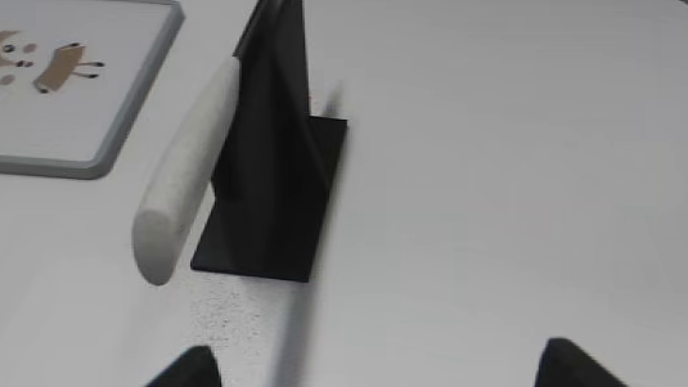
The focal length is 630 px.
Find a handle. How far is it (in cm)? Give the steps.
Pixel: (187, 170)
Edge pixels: (162, 158), (209, 177)
Apparent size = √((209 − 162)² + (177 − 158)²) = 51 px
True size ≈ 2.2 cm
Distance = focal length × true size / apparent size = 630 × 2.2 / 51 = 27.2 cm
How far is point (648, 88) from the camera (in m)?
0.538
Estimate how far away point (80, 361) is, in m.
0.375
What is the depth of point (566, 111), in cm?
51.9
